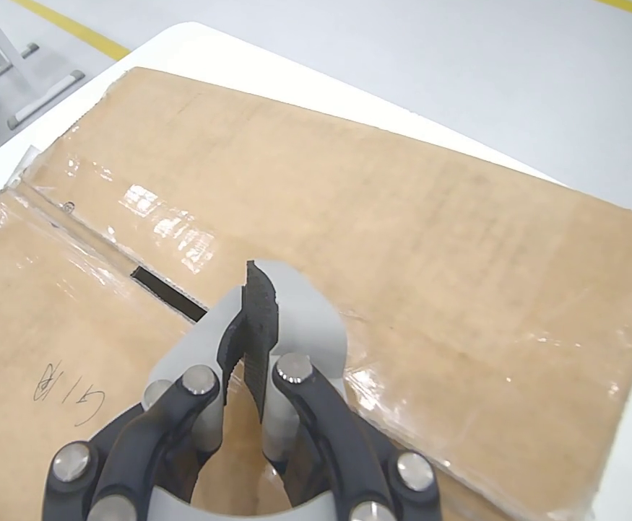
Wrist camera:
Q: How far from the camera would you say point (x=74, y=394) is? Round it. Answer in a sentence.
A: The estimated depth of point (x=74, y=394) from the camera is 0.12 meters.
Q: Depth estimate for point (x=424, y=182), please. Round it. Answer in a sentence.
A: The estimated depth of point (x=424, y=182) from the camera is 0.16 meters.
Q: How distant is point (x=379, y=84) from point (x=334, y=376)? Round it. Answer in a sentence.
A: Measured point to point, point (x=334, y=376) and point (x=379, y=84) are 1.51 meters apart.
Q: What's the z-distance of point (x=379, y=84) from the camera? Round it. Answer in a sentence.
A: The distance between the camera and point (x=379, y=84) comes out to 1.42 meters.
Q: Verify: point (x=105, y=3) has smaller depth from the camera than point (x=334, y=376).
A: no
